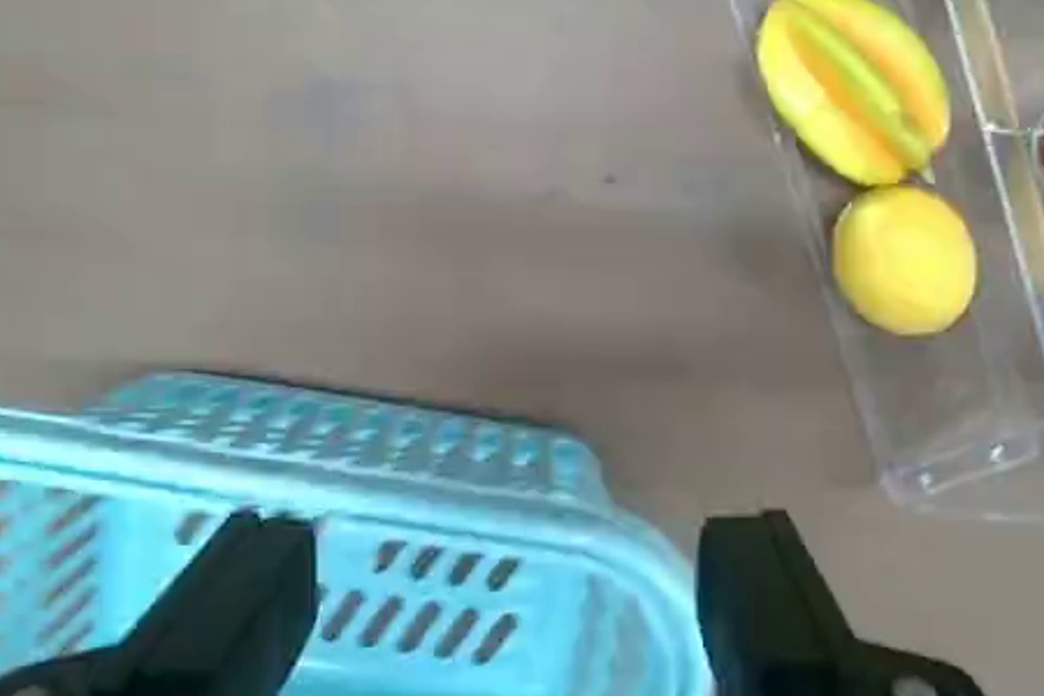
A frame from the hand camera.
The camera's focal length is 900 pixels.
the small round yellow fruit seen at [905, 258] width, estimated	6.8 cm
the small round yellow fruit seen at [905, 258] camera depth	41.6 cm
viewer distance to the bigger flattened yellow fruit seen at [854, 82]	40.2 cm
